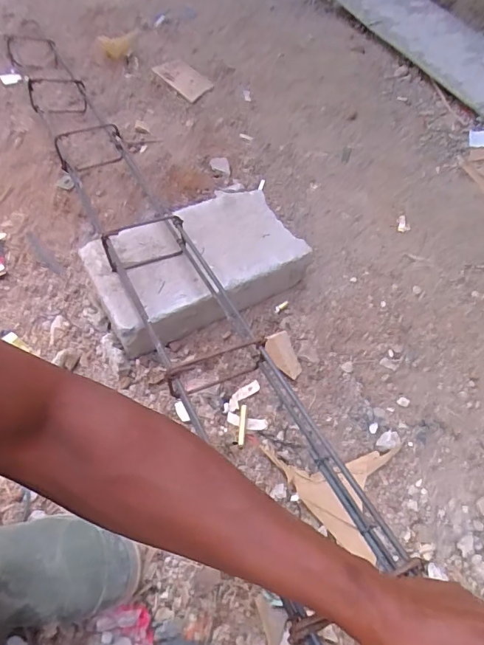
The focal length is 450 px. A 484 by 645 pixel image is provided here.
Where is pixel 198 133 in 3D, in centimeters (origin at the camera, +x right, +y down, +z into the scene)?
(-9.7, -42.4, 100.9)

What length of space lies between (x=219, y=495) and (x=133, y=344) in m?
0.390

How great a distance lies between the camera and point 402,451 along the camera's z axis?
1.909ft

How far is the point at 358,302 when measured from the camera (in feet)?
2.413

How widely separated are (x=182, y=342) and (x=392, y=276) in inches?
14.43

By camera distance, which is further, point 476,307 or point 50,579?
point 476,307

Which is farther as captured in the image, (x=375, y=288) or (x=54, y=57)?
(x=54, y=57)

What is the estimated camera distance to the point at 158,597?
0.500m

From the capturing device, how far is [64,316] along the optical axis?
2.382 feet

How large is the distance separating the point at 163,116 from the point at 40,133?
27.2cm

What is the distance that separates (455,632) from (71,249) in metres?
0.761

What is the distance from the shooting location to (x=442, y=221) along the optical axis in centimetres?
80.6

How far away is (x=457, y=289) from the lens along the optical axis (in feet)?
2.376

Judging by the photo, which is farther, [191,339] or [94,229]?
[94,229]

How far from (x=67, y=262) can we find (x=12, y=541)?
1.518 feet

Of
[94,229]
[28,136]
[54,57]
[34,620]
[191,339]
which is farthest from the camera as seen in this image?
[54,57]

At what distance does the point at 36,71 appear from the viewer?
3.940 feet

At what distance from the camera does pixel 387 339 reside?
2.263ft

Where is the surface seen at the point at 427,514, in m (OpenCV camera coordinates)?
(0.224, 0.232, 0.542)

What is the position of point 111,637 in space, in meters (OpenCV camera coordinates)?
(-0.139, 0.335, 0.478)

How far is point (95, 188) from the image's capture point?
898 mm

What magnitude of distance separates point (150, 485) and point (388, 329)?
0.519 m

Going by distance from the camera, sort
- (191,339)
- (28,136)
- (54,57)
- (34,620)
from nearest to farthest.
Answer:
(34,620) → (191,339) → (28,136) → (54,57)
